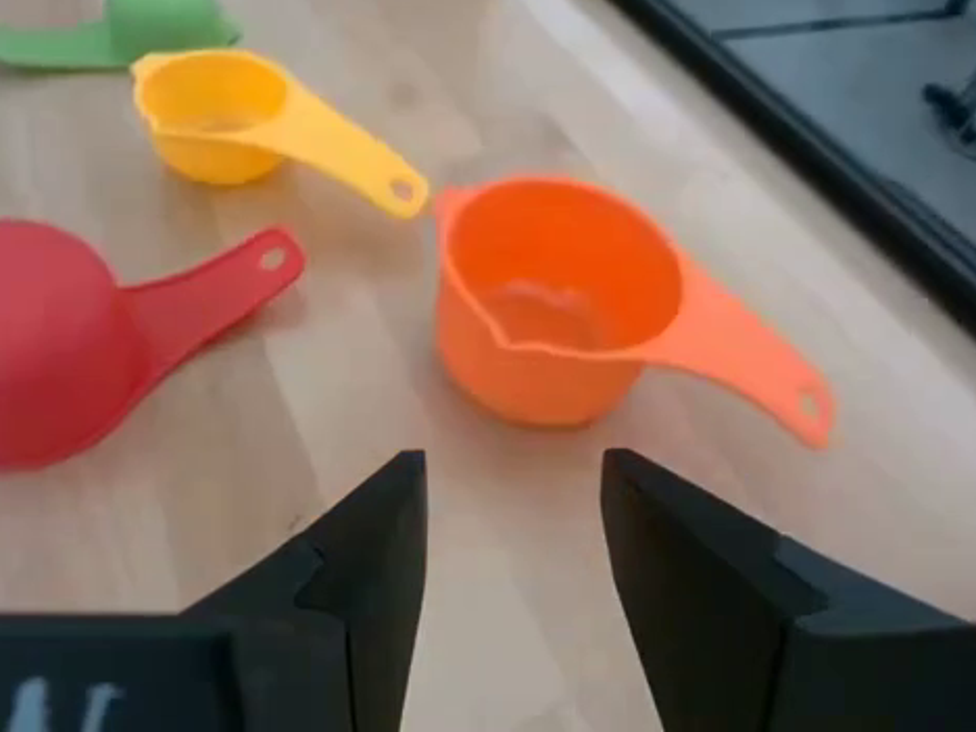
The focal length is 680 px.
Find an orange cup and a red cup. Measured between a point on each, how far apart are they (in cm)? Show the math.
Orange cup: pixel (580, 301), depth ~ 27.0 cm
Red cup: pixel (15, 353), depth ~ 18.8 cm
Offset in the image plane ~ 17.6 cm
Depth offset = 27.0 - 18.8 = 8.2 cm
Total distance = sqrt(offset in the image plane**2 + depth offset**2) = sqrt(17.6**2 + 8.2**2) = 19.4 cm
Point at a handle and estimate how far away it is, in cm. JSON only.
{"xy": [720, 345], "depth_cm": 21.4}
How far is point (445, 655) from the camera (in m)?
0.193
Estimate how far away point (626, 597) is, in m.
0.095
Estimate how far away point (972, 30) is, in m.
2.624
